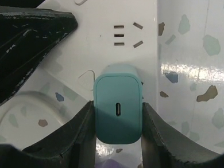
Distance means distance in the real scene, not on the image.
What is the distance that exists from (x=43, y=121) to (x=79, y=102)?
43 mm

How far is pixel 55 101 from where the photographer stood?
0.740ft

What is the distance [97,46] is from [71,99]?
0.073m

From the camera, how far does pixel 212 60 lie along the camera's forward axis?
189mm

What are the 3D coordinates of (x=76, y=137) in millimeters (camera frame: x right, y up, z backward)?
(-14, -21, -89)

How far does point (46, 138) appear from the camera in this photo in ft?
0.293

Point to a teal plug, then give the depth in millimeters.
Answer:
(116,124), 130 millimeters

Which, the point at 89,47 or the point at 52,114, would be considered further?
the point at 52,114

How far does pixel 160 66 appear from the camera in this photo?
0.655 ft

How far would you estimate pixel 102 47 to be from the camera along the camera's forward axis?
17.0 centimetres

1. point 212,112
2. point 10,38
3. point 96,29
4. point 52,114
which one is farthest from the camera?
point 52,114

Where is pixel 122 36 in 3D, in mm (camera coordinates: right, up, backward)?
(8, 35, -166)

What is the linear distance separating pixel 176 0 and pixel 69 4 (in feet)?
0.307

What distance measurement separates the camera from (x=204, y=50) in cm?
19.0

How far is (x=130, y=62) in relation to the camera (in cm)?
16.8

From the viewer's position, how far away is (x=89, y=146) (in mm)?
113

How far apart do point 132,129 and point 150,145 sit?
0.026m
